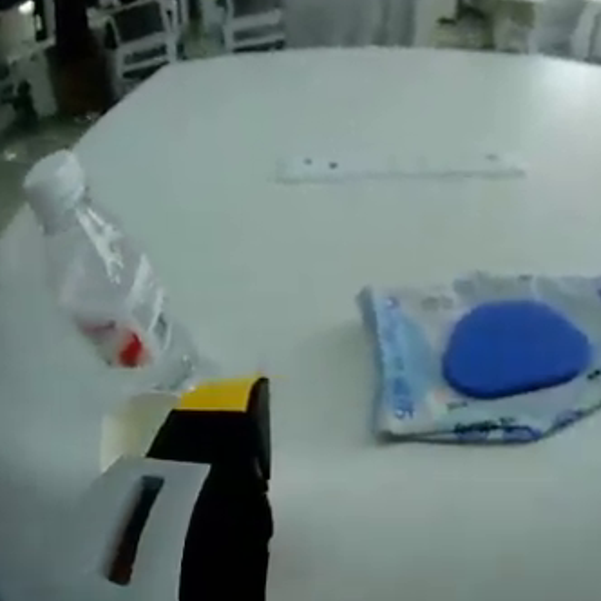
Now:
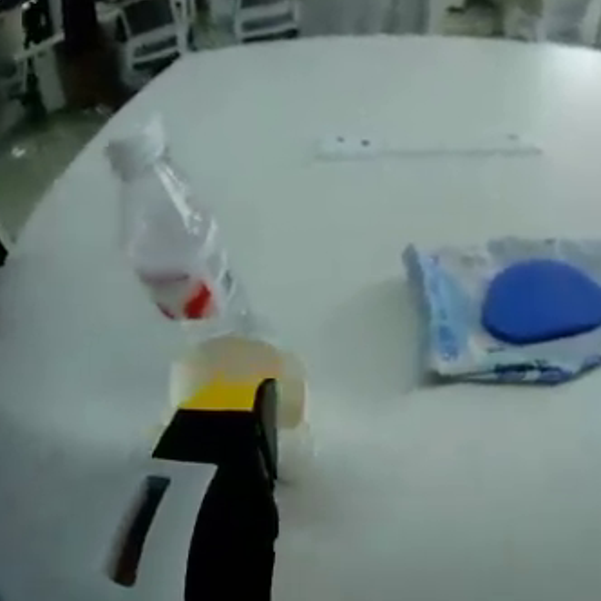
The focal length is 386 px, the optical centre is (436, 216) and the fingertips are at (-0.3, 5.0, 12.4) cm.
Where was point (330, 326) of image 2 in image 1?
[280, 373]
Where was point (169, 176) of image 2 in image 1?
[91, 219]
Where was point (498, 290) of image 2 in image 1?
[462, 337]
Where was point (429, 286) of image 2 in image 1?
[383, 334]
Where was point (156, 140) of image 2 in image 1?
[73, 182]
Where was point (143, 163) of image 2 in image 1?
[63, 208]
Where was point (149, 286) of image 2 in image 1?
[83, 332]
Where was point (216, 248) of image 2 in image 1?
[146, 293]
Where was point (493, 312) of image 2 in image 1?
[455, 362]
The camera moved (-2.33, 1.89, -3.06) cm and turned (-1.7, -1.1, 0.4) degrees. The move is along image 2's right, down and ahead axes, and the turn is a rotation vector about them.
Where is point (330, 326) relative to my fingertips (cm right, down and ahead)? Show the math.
Match in image 1: (280, 373)
Lens distortion: too large to triangulate
Depth: about 27.0 cm
Right of the camera: about -7.8 cm
Down from the camera: about 8.2 cm
From the fingertips = (right, down, depth) - fingertips = (-7.8, 8.2, 27.0) - (-0.3, 5.0, 12.4) = (-7.5, 3.2, 14.6) cm
Between the fingers? no
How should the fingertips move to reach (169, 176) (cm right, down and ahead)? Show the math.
Match in image 1: (91, 219)
Lens distortion: too large to triangulate
Depth: about 15.7 cm
Right of the camera: about -13.3 cm
Down from the camera: about -2.0 cm
From the fingertips = (right, down, depth) - fingertips = (-13.3, -2.0, 15.7) - (-0.3, 5.0, 12.4) = (-13.0, -7.0, 3.3) cm
Between the fingers? no
